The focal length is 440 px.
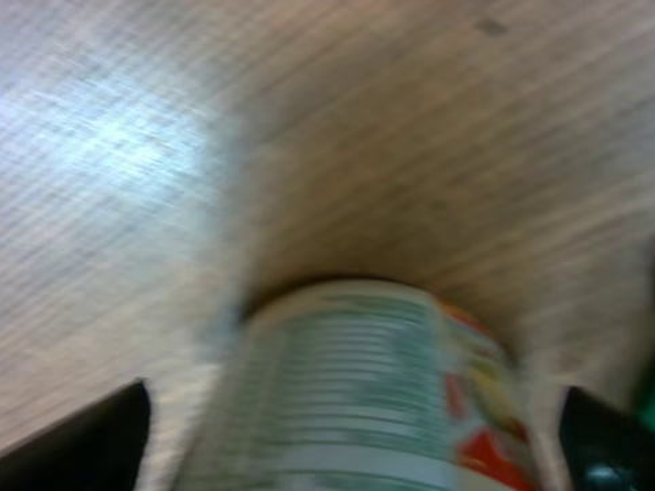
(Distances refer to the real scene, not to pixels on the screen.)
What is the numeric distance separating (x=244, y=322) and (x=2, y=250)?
58 millimetres

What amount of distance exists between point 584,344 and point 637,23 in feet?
0.214

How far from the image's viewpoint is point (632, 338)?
93 millimetres

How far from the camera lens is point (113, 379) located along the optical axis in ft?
0.402

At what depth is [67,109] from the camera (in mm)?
87

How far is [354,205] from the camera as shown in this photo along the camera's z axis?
0.088m

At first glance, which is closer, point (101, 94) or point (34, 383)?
point (101, 94)

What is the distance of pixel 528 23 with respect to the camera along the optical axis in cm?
6.8

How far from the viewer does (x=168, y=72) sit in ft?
0.266

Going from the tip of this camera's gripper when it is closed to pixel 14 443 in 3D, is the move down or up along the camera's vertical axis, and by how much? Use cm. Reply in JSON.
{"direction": "down", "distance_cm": 2.7}

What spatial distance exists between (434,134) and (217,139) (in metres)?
0.041

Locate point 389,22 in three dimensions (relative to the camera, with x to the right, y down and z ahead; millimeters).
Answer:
(10, -37, 72)

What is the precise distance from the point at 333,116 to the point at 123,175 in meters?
0.045

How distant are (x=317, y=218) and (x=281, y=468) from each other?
0.152ft

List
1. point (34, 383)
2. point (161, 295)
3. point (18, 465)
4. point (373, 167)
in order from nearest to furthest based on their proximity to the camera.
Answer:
point (18, 465) → point (373, 167) → point (161, 295) → point (34, 383)

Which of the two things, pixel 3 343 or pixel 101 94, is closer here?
pixel 101 94

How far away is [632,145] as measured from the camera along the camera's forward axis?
7.4 centimetres

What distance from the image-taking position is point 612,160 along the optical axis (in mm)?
76

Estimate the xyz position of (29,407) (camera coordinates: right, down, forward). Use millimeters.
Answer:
(-86, 47, 133)

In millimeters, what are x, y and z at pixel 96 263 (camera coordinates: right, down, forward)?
(-53, 4, 104)

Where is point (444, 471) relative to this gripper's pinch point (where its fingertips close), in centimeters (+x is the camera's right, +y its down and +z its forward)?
(1.1, -0.3, -3.4)

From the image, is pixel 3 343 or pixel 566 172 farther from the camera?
pixel 3 343

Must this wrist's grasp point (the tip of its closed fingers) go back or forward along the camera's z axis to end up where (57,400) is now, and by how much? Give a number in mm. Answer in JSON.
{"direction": "forward", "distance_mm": 35}

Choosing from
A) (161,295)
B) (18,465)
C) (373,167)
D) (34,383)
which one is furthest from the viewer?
(34,383)

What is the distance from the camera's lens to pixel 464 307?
0.095 metres

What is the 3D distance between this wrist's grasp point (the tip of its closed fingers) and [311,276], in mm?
29

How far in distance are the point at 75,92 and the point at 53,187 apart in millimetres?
22
